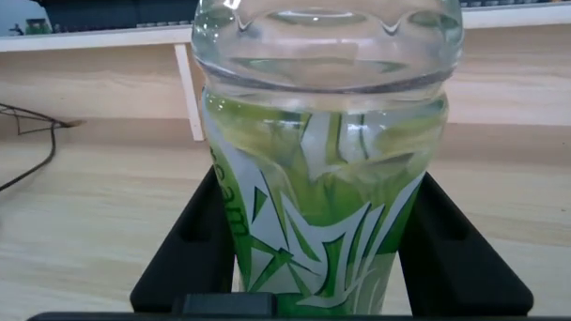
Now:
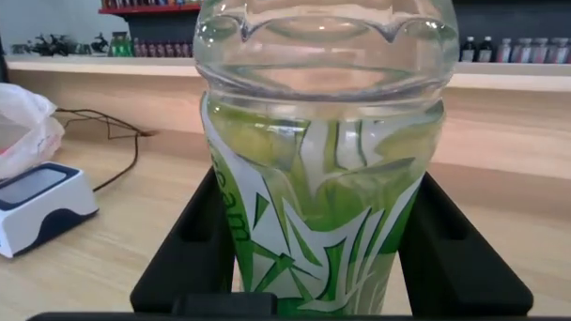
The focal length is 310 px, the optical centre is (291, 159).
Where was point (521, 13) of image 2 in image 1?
out of view
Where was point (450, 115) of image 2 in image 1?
hidden
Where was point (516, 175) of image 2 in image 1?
[474, 128]
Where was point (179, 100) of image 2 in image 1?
[104, 82]
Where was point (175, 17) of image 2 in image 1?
out of view
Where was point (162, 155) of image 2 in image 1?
[88, 146]
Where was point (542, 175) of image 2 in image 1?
[499, 126]
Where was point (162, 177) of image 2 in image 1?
[86, 171]
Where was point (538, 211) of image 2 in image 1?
[500, 162]
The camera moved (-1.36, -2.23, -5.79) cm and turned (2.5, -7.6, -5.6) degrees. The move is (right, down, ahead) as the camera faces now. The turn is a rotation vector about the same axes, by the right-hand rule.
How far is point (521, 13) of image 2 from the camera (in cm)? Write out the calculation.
In image 1: out of view, so can't triangulate
Estimated depth ≈ 156.6 cm
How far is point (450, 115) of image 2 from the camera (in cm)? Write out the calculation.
In image 1: hidden, so can't triangulate
Estimated depth ≈ 51.1 cm
